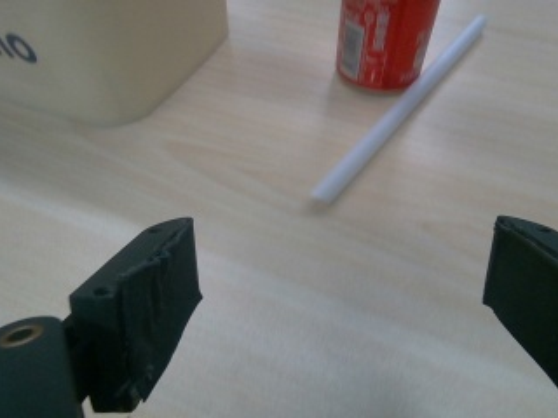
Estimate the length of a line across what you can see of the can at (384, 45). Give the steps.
Real span ≈ 5.3 cm
Edges: (339, 45), (426, 45)
Apparent span = 426 − 339 = 87 px
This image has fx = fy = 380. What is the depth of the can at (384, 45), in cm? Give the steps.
Depth = focal length × real span / apparent span = 380 × 5.3 / 87 = 23.1 cm
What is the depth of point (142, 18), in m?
0.198
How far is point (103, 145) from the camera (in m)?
0.213
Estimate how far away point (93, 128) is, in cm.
22.1
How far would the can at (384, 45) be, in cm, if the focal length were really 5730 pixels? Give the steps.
Depth = focal length × real span / apparent span = 5730 × 5.3 / 87 = 349.1 cm
